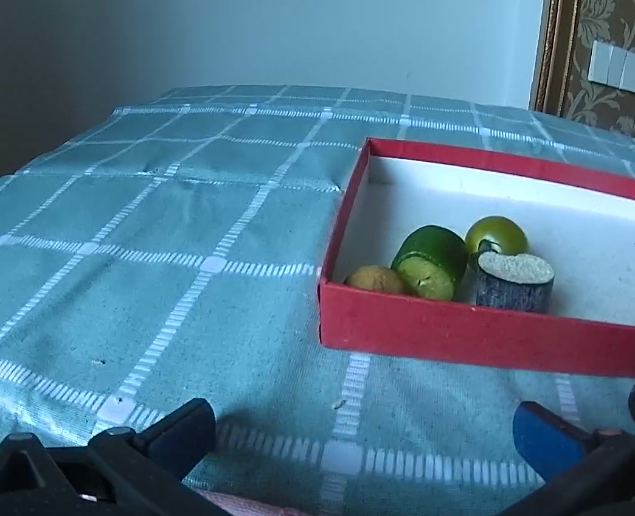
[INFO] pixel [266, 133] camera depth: 45cm.
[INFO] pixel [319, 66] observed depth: 82cm.
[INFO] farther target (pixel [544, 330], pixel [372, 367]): Pixel [372, 367].
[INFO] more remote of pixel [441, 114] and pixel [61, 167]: Pixel [441, 114].
